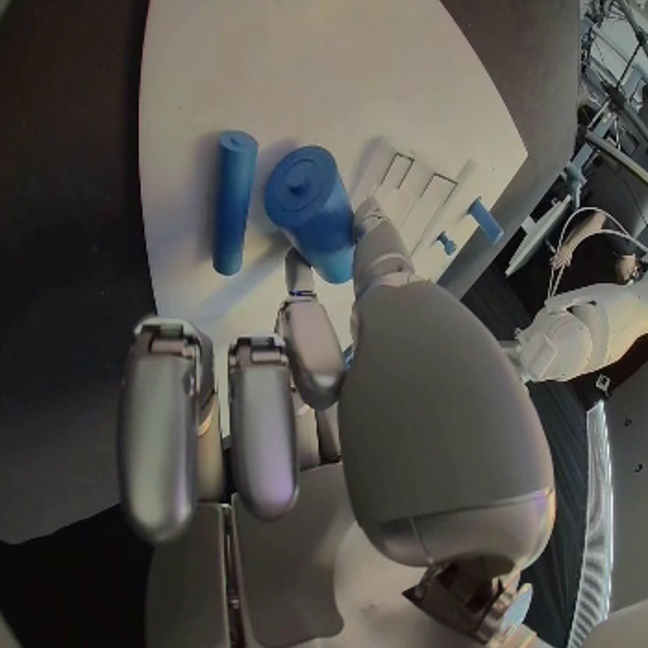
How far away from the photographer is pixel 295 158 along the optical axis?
0.100m

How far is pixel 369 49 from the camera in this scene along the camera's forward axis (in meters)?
0.081

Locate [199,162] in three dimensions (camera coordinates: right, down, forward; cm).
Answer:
(-5.1, -5.1, 8.5)

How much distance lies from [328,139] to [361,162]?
27 mm

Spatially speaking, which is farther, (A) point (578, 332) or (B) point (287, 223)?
(A) point (578, 332)

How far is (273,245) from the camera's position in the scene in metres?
0.139

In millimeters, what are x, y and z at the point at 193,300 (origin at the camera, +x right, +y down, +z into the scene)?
(-76, -10, 134)

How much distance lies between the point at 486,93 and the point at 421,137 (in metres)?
0.069

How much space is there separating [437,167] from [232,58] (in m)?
0.155

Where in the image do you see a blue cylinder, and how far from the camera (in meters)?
(311,210), 0.098 meters

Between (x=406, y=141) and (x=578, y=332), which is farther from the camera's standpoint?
(x=578, y=332)

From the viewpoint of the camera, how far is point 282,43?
0.068m

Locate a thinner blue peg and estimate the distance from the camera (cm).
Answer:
[232, 200], 9.3 cm

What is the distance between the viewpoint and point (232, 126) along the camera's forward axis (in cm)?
8.3

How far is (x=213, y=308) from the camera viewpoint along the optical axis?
148 mm

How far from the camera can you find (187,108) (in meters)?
0.069

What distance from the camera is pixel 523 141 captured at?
0.675 feet

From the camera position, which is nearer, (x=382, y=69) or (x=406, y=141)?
(x=382, y=69)

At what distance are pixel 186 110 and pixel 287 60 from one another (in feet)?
0.131
